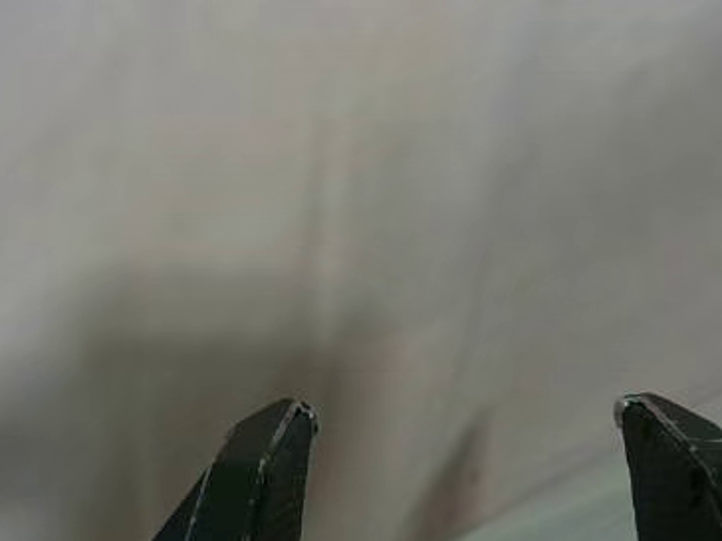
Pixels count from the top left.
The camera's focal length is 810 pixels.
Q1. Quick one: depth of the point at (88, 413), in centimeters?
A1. 12.9 cm

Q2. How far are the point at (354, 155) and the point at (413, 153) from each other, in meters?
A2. 0.010 m

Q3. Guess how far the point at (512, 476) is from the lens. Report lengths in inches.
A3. 7.7 in

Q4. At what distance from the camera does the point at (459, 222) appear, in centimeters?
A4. 13.5 cm

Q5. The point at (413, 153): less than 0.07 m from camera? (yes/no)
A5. No

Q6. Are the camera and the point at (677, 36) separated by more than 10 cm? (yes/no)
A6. Yes

